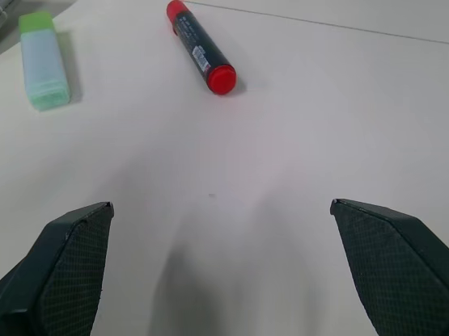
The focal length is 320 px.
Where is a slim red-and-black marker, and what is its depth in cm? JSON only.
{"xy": [220, 76], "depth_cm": 18.5}
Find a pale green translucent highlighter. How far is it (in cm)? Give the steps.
Location: (47, 89)
Edge pixels: (23, 65), (60, 56)
Size in pixels = √((60 − 23)² + (65 − 56)²) = 38 px
Real size ≈ 2.3 cm
Depth = focal length × real size / size in pixels = 320 × 2.3 / 38 = 19.4 cm
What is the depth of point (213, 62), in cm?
18.6
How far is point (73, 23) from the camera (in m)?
0.251
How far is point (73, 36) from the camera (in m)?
0.235
